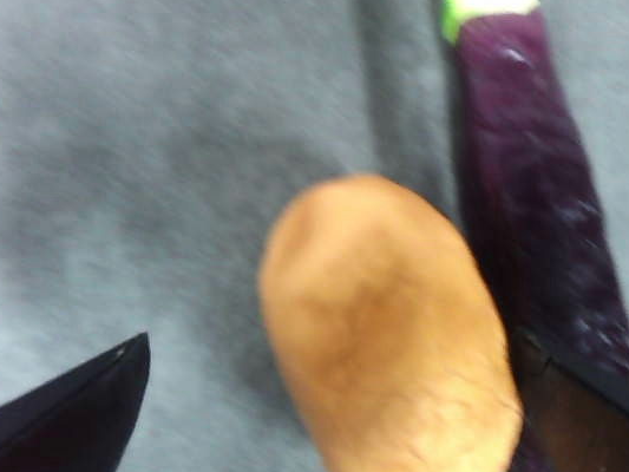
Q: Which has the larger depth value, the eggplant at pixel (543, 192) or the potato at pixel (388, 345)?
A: I'd go with the eggplant.
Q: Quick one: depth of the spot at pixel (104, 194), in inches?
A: It's roughly 6.7 inches from the lens.
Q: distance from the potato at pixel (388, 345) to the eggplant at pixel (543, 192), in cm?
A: Just about 6.2 centimetres.
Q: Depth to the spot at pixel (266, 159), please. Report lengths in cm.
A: I'd estimate 17.5 centimetres.
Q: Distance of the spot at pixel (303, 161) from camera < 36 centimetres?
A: Yes.
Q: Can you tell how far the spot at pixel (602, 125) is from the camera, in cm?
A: Roughly 18.5 centimetres from the viewpoint.
